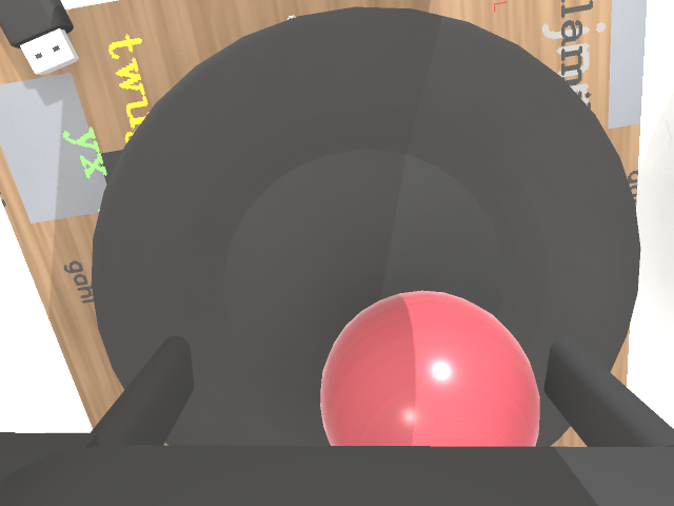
Can you estimate how far the ball near (429,377) is from the plate near (356,212)?

~2.7 inches.

The plate near (356,212) further away than the ball near (429,377)?

Yes.

farther from camera: the surface at (117,167) than the surface at (269,417)?

No.

How far off is the surface at (478,275) from whoever took this picture?

~6.5 inches.

depth from camera for the surface at (162,134)

~5.3 inches.

